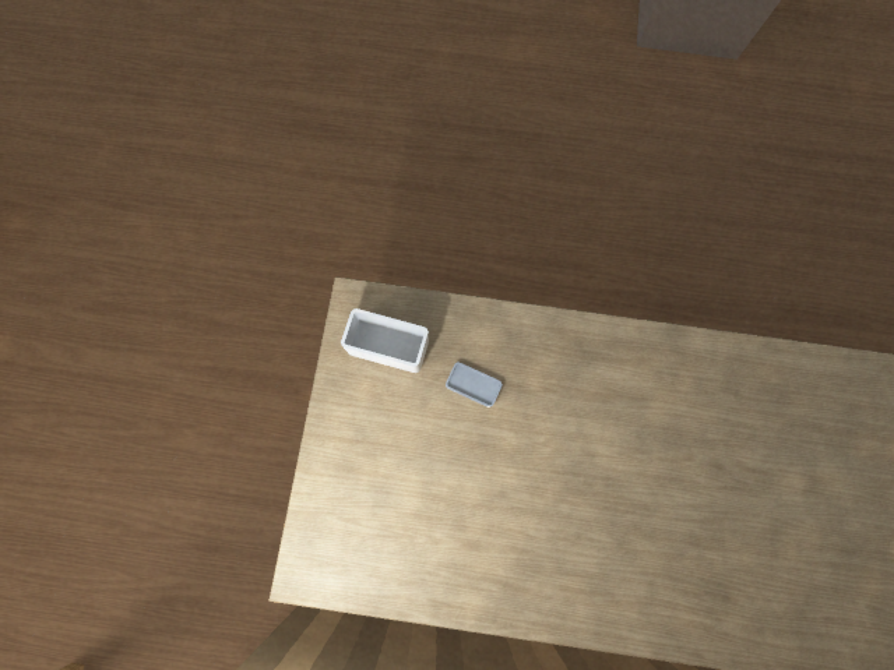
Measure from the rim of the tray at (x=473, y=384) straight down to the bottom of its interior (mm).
8
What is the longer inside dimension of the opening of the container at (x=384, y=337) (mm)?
135
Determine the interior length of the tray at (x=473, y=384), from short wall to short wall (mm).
93
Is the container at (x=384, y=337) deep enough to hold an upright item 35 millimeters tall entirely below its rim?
Yes
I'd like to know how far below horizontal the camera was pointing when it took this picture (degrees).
76
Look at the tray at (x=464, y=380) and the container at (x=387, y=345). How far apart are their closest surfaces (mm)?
56
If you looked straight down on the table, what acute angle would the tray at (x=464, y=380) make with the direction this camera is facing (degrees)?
69
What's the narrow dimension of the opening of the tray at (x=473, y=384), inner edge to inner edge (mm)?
48
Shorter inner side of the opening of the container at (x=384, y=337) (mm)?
64
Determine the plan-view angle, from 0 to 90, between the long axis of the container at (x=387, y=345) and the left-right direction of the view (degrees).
15
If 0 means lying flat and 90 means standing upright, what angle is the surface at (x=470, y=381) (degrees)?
0
